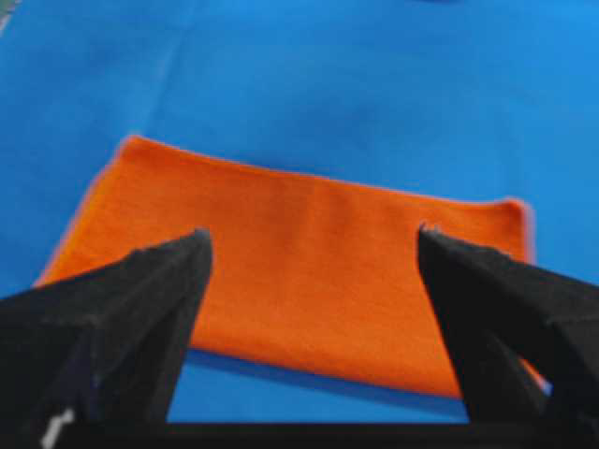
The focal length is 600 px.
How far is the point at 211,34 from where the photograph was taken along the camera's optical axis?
1.764 feet

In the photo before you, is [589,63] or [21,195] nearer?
[21,195]

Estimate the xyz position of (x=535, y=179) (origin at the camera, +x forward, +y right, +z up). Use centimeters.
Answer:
(44.2, 18.4, 3.1)

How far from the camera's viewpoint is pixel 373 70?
1.689 ft

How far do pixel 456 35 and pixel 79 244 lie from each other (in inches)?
15.09

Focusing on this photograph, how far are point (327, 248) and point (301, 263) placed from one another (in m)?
0.02

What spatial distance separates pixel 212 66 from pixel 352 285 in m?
0.24

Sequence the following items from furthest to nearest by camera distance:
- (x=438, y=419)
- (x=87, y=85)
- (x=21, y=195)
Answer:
1. (x=87, y=85)
2. (x=21, y=195)
3. (x=438, y=419)

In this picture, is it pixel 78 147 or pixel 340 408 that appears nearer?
pixel 340 408

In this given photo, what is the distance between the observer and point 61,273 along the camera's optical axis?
37.7 cm

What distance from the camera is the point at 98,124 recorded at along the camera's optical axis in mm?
461

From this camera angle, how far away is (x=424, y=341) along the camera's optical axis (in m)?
0.35

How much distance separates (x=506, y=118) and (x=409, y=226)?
0.15m

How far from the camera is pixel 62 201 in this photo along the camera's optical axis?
0.41m

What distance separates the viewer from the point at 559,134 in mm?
474

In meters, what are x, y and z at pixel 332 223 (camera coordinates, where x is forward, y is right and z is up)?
(0.403, 0.030, -0.002)

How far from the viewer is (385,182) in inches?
17.10

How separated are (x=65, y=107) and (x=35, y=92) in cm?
3.3

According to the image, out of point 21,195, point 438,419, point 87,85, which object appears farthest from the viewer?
point 87,85

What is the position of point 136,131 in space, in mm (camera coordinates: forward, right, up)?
(458, -117, 69)

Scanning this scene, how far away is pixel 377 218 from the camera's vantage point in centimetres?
40.7
